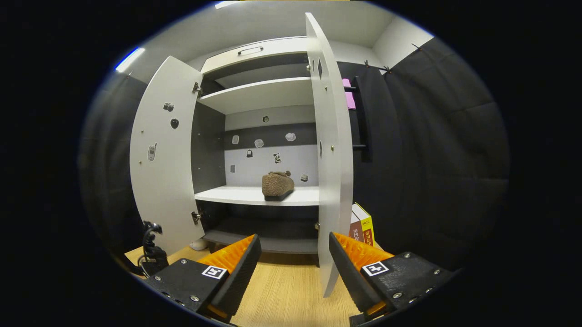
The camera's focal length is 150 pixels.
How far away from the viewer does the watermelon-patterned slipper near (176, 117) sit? This image doesn't seem to have a watermelon-patterned slipper in it.
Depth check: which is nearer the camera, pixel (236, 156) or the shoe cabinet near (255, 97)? the shoe cabinet near (255, 97)
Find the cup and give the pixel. I can't find the cup in this picture.
